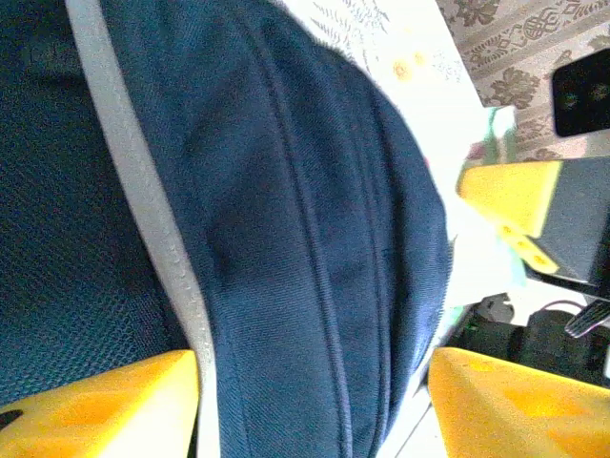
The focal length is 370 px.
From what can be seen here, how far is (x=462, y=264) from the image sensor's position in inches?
6.84

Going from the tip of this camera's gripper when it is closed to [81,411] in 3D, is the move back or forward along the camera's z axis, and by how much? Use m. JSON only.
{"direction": "back", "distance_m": 0.024}

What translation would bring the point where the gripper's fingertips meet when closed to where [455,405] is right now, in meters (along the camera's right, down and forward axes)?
(0.030, 0.003, -0.015)

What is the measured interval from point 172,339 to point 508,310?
55.4cm

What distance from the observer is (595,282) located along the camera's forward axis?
0.165 m

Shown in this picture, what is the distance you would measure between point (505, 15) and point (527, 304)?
431 mm

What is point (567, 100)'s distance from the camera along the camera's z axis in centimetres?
21.2

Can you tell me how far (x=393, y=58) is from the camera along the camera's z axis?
463 millimetres

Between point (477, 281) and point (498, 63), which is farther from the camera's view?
point (498, 63)

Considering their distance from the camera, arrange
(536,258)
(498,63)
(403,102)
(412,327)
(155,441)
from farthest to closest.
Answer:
1. (498,63)
2. (403,102)
3. (536,258)
4. (412,327)
5. (155,441)

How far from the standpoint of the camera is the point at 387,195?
0.148 m

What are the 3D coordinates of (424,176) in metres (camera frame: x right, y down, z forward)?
(0.048, -0.022, 0.152)

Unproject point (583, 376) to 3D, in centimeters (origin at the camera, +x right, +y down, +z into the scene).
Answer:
(27.1, 14.4, 36.1)

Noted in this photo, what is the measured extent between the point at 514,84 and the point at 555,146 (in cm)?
11.8

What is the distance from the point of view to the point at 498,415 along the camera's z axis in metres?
0.062

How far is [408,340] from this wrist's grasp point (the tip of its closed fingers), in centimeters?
6.4

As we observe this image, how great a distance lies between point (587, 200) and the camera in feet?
0.519

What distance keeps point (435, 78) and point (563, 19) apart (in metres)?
0.180

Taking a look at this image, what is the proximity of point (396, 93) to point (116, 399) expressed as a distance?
466mm

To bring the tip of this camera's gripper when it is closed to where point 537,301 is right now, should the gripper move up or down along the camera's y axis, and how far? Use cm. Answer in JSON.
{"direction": "down", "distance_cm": 8.0}

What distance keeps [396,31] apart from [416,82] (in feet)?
0.225

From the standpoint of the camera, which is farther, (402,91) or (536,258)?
(402,91)

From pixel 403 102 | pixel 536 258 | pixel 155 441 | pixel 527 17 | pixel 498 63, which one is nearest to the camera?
pixel 155 441

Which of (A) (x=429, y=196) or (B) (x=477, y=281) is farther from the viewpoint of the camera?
(B) (x=477, y=281)

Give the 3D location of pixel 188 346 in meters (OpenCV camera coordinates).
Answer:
(-0.032, 0.031, 0.098)

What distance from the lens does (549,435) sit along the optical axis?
5.7 centimetres

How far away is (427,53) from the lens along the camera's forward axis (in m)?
0.500
